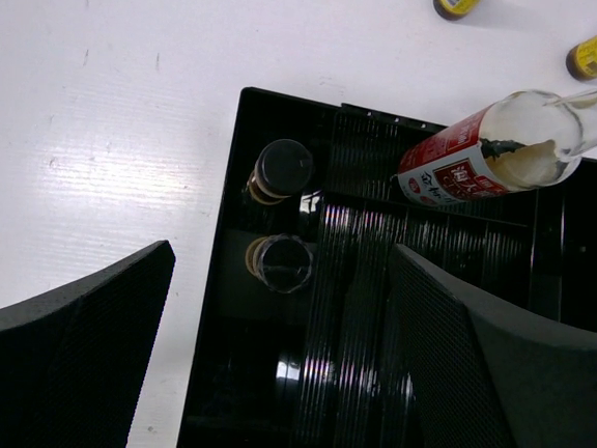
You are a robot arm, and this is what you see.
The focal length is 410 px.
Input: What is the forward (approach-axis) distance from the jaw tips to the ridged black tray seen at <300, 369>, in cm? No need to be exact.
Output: The ridged black tray seen at <300, 369>: 4cm.
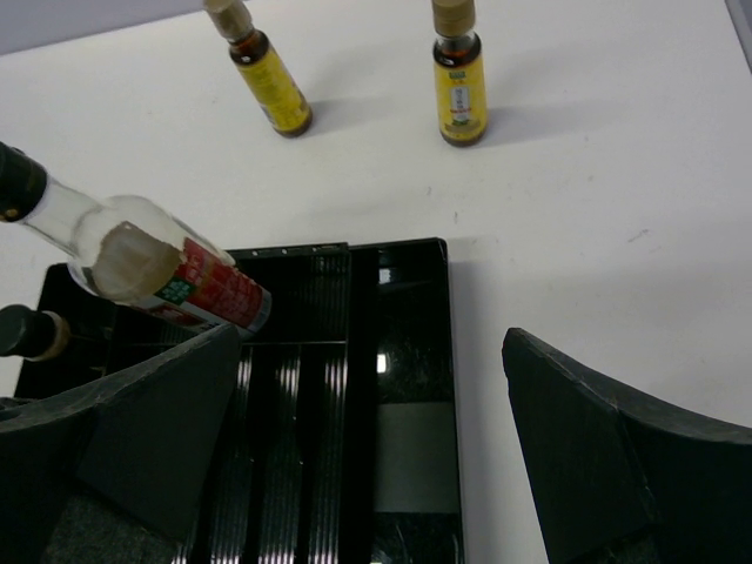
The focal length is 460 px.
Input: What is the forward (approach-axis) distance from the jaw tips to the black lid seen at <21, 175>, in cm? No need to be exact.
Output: The black lid seen at <21, 175>: 8cm.
